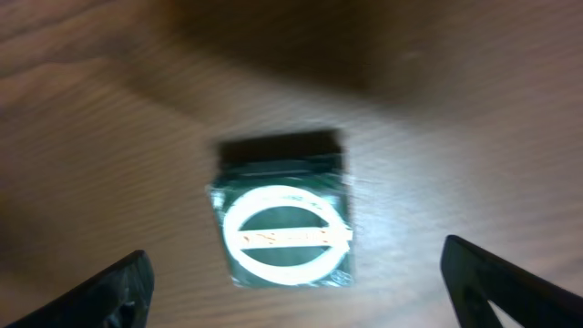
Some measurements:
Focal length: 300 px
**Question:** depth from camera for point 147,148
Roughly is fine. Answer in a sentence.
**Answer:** Point 147,148 appears at a camera distance of 0.16 meters.

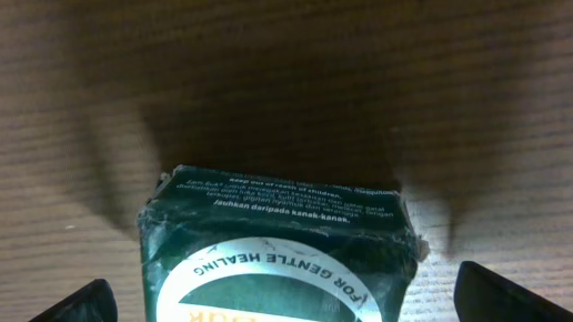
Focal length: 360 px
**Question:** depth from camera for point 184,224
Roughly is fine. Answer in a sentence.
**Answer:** Point 184,224 appears at a camera distance of 0.08 meters.

